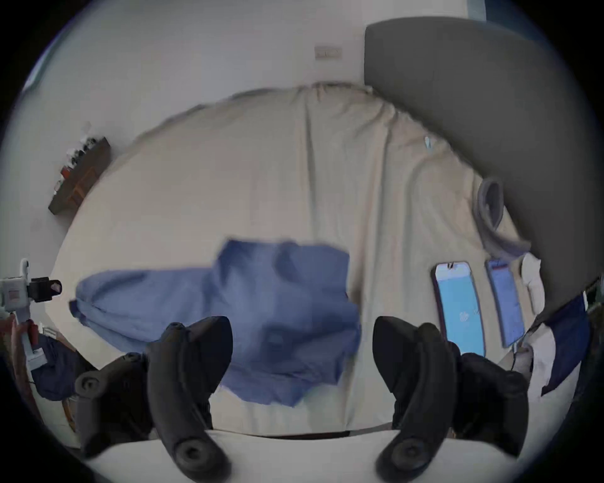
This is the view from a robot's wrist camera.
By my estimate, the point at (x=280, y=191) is 32.5 cm from the camera.
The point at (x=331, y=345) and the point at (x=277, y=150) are 42.5 cm apart.
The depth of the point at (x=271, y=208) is 30.5 cm.
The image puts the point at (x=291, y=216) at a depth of 29.2 cm.
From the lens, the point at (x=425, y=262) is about 22.8 cm away.
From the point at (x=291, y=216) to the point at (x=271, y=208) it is 4.2 cm.
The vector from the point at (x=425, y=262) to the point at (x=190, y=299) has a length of 35.1 cm.
